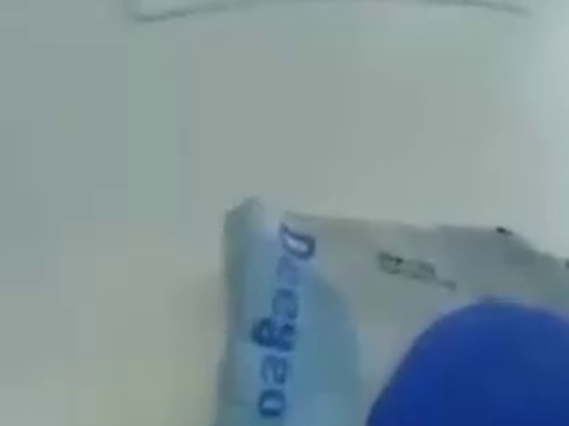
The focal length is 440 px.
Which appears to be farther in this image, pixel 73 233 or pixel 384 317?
pixel 73 233

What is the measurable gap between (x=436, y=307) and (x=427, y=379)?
2.5cm

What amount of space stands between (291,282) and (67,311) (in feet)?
0.265

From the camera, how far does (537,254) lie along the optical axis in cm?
14.9

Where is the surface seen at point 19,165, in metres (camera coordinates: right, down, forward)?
(-0.116, -0.027, 0.170)

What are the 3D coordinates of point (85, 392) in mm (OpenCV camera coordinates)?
(-66, 56, 125)

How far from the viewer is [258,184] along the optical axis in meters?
0.172

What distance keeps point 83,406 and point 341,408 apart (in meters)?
0.084

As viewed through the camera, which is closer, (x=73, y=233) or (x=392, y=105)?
(x=73, y=233)

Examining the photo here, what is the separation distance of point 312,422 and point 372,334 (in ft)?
0.109

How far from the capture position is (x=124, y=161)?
173mm

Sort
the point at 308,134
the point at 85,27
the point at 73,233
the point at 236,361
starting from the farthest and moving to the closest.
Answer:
the point at 85,27, the point at 308,134, the point at 73,233, the point at 236,361

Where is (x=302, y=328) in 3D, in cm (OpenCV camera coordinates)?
(0.5, 3.3, 12.3)

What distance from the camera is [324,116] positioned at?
0.194 metres

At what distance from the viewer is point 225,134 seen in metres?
0.183

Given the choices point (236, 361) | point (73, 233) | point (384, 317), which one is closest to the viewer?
point (236, 361)

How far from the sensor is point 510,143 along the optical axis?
0.665 feet

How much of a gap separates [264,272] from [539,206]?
14.2 cm

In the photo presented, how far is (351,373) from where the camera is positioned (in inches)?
4.88

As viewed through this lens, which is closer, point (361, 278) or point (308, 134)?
point (361, 278)

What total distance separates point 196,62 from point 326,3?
9.6cm

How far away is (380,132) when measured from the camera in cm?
19.3

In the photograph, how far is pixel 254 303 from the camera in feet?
0.388
